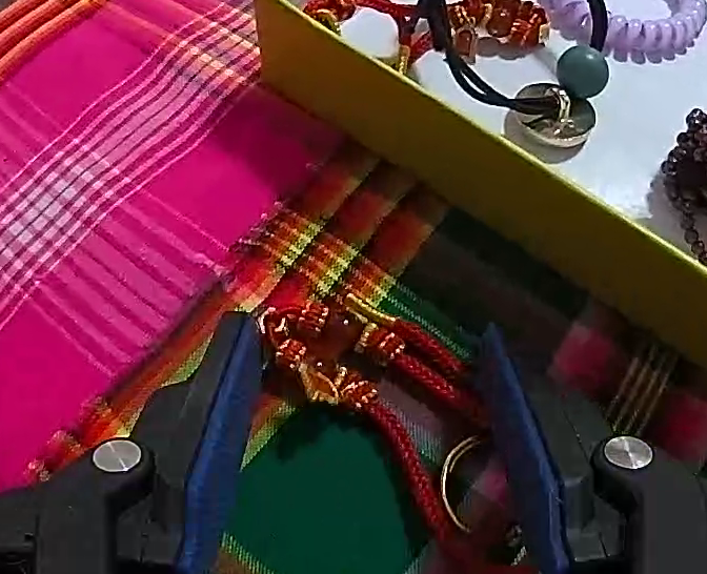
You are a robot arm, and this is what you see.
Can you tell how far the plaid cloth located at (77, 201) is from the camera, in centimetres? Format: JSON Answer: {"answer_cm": 14.6}
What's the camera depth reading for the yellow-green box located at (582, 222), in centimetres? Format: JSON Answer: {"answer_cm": 11.3}
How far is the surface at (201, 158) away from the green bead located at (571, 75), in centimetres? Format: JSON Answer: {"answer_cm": 9.3}
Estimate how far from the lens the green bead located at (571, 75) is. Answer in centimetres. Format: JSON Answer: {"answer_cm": 14.5}
